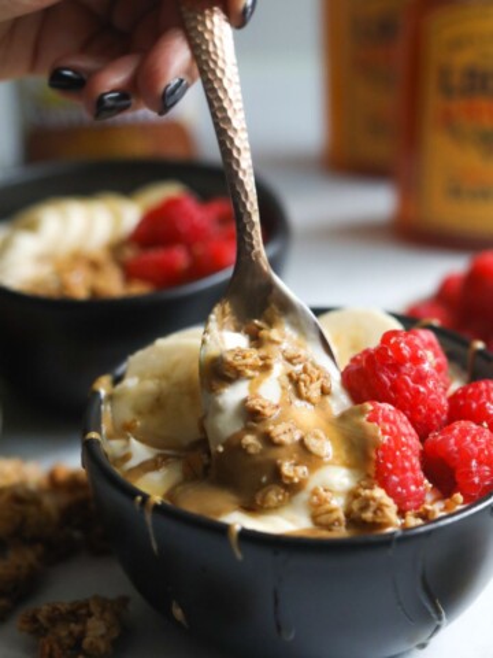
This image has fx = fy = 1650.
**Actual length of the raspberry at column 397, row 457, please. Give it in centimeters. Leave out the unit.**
2.4

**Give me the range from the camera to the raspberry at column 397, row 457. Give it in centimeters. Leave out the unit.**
36.7

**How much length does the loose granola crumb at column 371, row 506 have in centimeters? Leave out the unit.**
1.2

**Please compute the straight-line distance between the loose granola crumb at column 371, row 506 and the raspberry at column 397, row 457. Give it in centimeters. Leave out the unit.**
1.5

